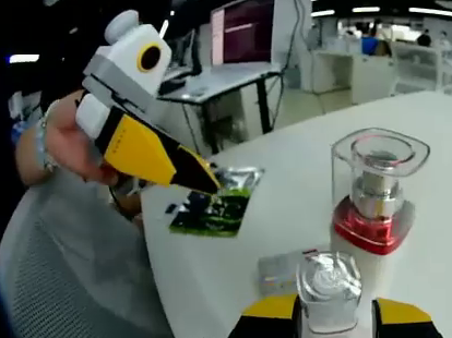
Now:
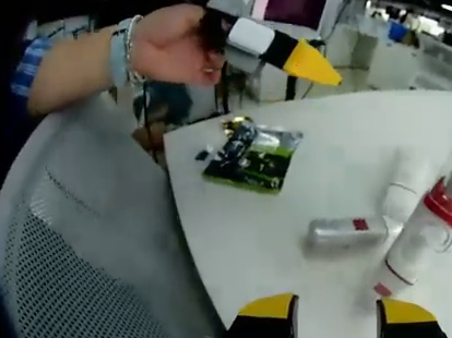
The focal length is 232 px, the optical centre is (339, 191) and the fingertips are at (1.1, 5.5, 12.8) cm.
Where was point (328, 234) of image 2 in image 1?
[274, 272]
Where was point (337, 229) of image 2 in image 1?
[284, 264]
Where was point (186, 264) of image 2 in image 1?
[159, 318]
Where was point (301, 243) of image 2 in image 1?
[258, 282]
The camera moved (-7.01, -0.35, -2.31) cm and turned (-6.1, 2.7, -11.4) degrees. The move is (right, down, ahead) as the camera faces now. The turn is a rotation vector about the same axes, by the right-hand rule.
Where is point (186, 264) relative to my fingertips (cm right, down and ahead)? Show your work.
In image 1: (159, 318)
Lens distortion: too large to triangulate
Depth by eye ≈ 19.8 cm
Right of the camera ≈ -16.4 cm
Down from the camera ≈ 7.8 cm
From the fingertips = (right, down, depth) - fingertips = (-16.4, 7.8, 19.8) - (1.1, 5.5, 12.8) = (-17.5, 2.3, 7.0) cm
Between the fingers? no
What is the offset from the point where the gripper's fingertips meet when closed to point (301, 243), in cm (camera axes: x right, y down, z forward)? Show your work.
In image 1: (258, 282)
Lens distortion: too large to triangulate
Depth by eye ≈ 24.7 cm
Right of the camera ≈ -4.2 cm
Down from the camera ≈ 5.7 cm
From the fingertips = (right, down, depth) - fingertips = (-4.2, 5.7, 24.7) - (1.1, 5.5, 12.8) = (-5.3, 0.2, 11.9) cm
Between the fingers? no
